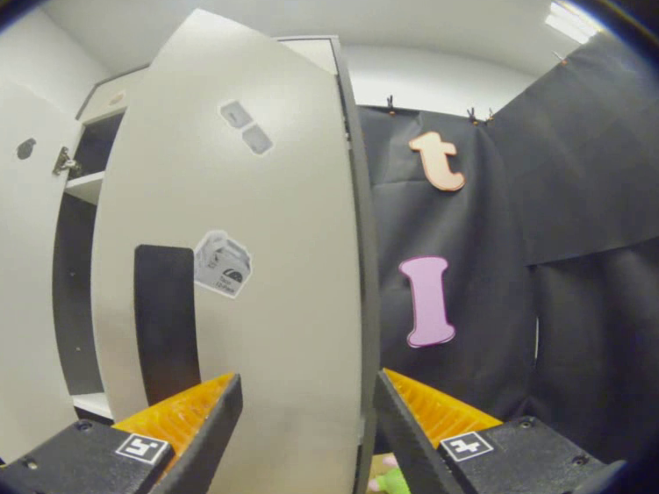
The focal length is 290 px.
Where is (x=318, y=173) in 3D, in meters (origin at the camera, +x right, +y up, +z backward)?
(-0.012, 0.098, -0.319)

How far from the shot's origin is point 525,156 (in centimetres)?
83.2

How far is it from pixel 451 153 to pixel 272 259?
3.271ft

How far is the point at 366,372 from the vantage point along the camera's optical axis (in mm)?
294

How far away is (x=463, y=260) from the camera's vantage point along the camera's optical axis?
850 millimetres

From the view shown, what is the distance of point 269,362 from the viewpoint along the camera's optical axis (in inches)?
10.16

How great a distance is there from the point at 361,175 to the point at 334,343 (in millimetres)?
225

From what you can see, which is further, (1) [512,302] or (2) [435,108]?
(2) [435,108]

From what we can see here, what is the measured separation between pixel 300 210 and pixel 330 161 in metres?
0.084

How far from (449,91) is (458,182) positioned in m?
0.671

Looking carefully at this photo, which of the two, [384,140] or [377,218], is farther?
[384,140]

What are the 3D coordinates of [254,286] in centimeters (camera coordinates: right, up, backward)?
(-7.4, -4.4, -26.7)

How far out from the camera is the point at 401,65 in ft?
3.905

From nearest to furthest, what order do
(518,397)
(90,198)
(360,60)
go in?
(90,198) → (518,397) → (360,60)

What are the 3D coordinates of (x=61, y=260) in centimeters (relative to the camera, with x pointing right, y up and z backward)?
(-46.3, -1.3, -32.0)

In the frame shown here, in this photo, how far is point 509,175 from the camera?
0.938m

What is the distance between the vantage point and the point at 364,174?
13.34 inches

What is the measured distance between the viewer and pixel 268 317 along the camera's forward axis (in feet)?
0.875

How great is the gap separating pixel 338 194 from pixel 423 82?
1.303 meters

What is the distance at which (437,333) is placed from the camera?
782 millimetres

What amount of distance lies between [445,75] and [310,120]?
1.406 meters

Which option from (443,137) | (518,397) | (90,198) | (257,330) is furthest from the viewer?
(443,137)

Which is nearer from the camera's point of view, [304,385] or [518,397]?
[304,385]
